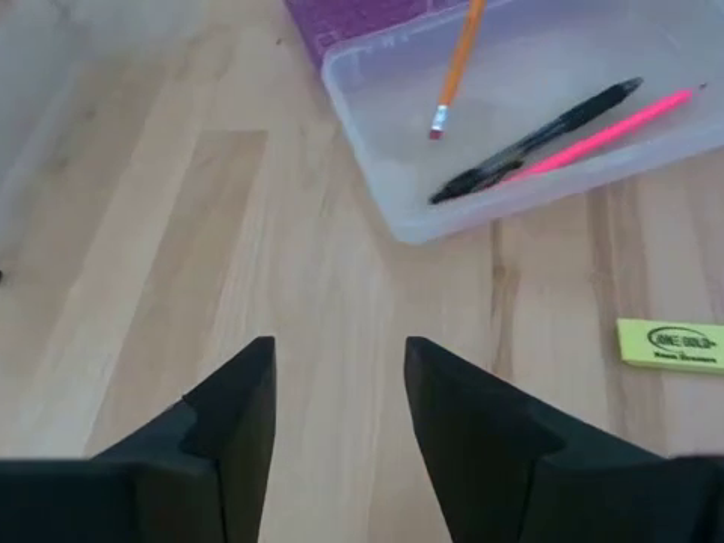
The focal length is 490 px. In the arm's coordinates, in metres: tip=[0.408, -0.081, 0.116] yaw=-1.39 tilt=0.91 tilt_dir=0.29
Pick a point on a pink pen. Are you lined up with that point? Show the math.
Pink pen: at (671, 103)
Spot straight below the gripper: (361, 464)
Gap right in the picture ≈ 0.182 m
Gap up in the picture ≈ 0.180 m
Picture right, in the arm's axes = (cos(yaw), sin(yaw)) = (cos(-1.39), sin(-1.39)) = (0.180, -0.984)
Picture up, in the arm's axes = (-sin(yaw), cos(yaw)) = (0.984, 0.180)
Move = gap right × picture right + gap up × picture up = 0.182 × (0.180, -0.984) + 0.180 × (0.984, 0.180) = (0.210, -0.147) m
Target = tip + move = (0.408, -0.081) + (0.210, -0.147) = (0.618, -0.228) m
Length of the move = √(0.210² + (-0.147)²) = 0.256 m
Lined up (within 0.02 m)? 0.256 ≥ 0.02, so no
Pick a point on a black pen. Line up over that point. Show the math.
Black pen: at (483, 175)
Spot straight below the gripper: (361, 464)
Gap right in the picture ≈ 0.076 m
Gap up in the picture ≈ 0.147 m
Picture right, in the arm's axes = (cos(yaw), sin(yaw)) = (cos(-1.39), sin(-1.39)) = (0.180, -0.984)
Picture up, in the arm's axes = (-sin(yaw), cos(yaw)) = (0.984, 0.180)
Move = gap right × picture right + gap up × picture up = 0.076 × (0.180, -0.984) + 0.147 × (0.984, 0.180) = (0.158, -0.048) m
Target = tip + move = (0.408, -0.081) + (0.158, -0.048) = (0.566, -0.129) m
Length of the move = √(0.158² + (-0.048)²) = 0.165 m
Lined up to begin with (within 0.02 m)? 0.165 ≥ 0.02, so no
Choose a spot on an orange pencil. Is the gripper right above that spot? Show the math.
Orange pencil: at (466, 39)
Spot straight below the gripper: (361, 464)
Gap right in the picture ≈ 0.082 m
Gap up in the picture ≈ 0.244 m
Picture right, in the arm's axes = (cos(yaw), sin(yaw)) = (cos(-1.39), sin(-1.39)) = (0.180, -0.984)
Picture up, in the arm's axes = (-sin(yaw), cos(yaw)) = (0.984, 0.180)
Move = gap right × picture right + gap up × picture up = 0.082 × (0.180, -0.984) + 0.244 × (0.984, 0.180) = (0.255, -0.037) m
Target = tip + move = (0.408, -0.081) + (0.255, -0.037) = (0.663, -0.118) m
Length of the move = √(0.255² + (-0.037)²) = 0.258 m
Lined up (within 0.02 m)? 0.258 ≥ 0.02, so no
